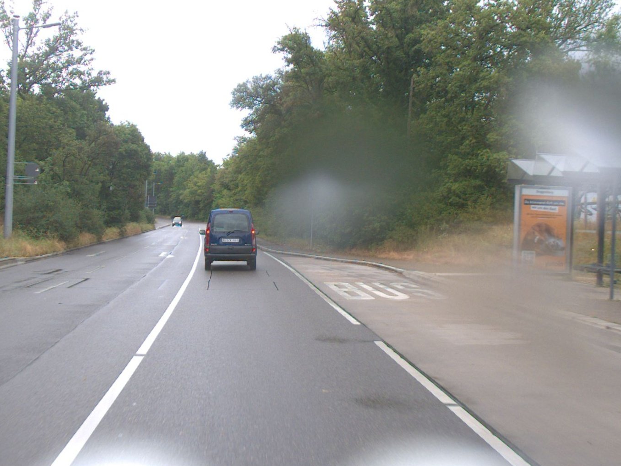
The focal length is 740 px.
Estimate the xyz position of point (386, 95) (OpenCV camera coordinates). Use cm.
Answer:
(403, -695, 3939)

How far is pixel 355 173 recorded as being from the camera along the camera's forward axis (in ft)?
111

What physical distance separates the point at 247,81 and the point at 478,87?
1693 cm

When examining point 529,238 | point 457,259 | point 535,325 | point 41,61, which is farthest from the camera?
point 41,61

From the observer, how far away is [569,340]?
385 inches

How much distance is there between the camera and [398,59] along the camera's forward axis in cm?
3546

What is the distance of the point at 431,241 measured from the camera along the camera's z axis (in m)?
28.9

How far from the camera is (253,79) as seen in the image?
41.3 metres

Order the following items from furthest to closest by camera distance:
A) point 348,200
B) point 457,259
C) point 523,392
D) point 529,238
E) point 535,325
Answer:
point 348,200, point 457,259, point 529,238, point 535,325, point 523,392

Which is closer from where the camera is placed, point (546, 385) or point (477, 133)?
point (546, 385)

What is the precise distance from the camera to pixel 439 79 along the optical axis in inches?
1251

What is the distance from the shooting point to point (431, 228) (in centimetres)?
3091

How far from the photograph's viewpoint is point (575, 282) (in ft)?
56.8

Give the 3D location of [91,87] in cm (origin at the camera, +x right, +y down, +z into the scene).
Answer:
(-2279, -1450, 7586)

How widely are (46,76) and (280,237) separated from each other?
36.8 metres

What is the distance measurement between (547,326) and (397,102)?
27429mm

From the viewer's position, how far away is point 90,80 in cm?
7556

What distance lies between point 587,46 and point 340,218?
14.4 meters

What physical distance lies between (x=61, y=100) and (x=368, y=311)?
66.2m

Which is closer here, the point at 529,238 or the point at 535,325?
the point at 535,325

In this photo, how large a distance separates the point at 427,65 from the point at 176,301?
80.4 feet

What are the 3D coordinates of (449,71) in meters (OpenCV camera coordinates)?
(5.94, -6.58, 31.96)

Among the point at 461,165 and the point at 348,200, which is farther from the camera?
the point at 348,200
